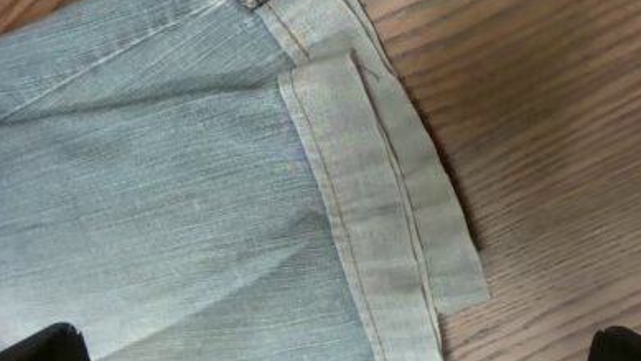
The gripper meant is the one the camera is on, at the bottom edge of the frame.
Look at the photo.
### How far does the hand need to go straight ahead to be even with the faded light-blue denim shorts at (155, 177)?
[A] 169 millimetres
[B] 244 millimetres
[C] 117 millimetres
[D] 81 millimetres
A

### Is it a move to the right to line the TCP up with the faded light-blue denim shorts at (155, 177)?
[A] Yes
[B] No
B

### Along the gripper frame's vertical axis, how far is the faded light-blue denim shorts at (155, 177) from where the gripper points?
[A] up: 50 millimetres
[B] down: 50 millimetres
B

